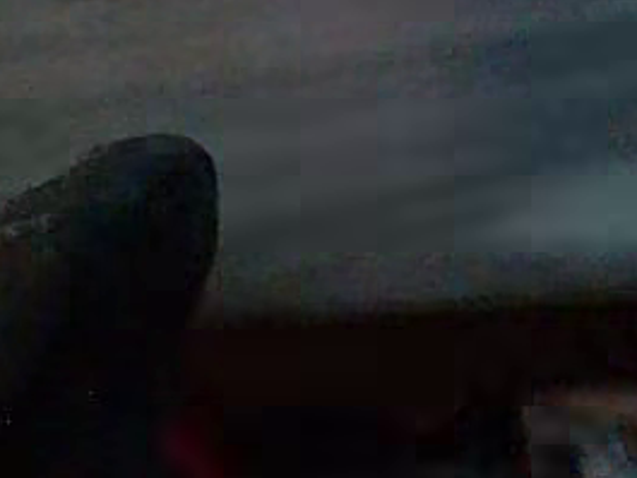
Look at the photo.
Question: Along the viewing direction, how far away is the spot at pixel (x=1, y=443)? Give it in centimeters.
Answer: roughly 6.6 centimeters

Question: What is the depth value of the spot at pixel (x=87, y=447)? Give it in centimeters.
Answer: roughly 7.6 centimeters

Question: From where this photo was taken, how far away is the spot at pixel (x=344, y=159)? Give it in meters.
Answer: roughly 0.225 meters

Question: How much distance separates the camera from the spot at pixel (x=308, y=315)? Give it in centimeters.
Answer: roughly 20.7 centimeters

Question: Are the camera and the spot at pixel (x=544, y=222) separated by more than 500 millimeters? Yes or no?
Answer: no

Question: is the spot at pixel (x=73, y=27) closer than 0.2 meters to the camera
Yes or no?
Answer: no

